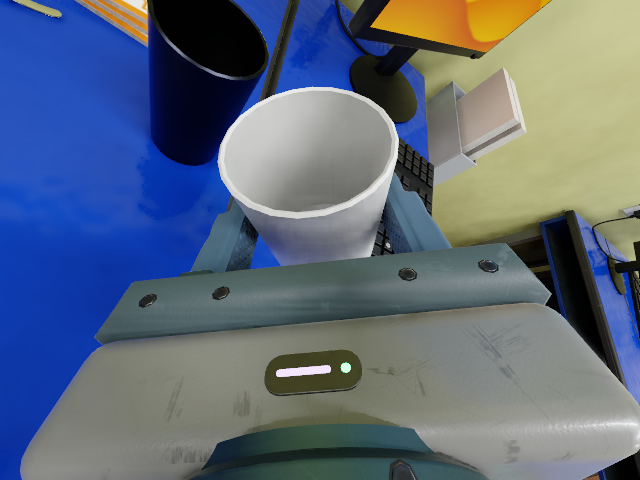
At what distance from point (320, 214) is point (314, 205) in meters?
0.105

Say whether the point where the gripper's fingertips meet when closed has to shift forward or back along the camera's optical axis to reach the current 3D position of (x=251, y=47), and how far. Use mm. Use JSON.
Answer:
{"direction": "forward", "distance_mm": 60}

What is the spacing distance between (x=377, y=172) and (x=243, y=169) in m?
0.065

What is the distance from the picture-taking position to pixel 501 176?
38.54 inches

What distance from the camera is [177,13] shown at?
7.93 inches

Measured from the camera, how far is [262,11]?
41.4cm

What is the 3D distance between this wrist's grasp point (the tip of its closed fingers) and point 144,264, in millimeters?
177

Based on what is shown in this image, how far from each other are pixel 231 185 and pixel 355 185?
0.085 metres

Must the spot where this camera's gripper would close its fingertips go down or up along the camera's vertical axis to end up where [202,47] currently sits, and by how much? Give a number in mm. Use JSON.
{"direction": "up", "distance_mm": 138}

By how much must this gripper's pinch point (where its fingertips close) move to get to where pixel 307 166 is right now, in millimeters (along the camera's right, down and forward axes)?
(-6, -16, 2)

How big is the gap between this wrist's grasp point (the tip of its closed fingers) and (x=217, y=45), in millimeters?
178

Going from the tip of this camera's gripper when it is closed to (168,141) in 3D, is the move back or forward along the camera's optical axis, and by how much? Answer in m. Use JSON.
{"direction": "forward", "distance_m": 0.089}

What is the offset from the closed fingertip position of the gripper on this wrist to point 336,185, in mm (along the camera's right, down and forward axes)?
(13, -7, 14)

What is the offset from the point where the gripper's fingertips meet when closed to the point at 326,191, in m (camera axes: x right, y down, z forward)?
(0.006, -0.004, 0.021)

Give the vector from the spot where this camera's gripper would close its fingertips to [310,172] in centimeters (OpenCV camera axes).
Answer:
(-0.4, -1.3, 0.6)

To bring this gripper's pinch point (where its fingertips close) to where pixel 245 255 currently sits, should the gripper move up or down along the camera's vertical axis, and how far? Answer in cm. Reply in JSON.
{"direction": "down", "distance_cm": 3.6}

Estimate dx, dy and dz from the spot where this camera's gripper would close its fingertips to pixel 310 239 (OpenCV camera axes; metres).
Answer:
(-0.002, 0.028, -0.055)

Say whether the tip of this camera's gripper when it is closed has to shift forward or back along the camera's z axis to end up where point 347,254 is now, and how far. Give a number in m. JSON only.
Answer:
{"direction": "back", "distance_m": 0.034}

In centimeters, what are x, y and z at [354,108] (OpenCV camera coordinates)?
(1.6, -6.0, 12.3)

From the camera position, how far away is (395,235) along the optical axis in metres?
0.117
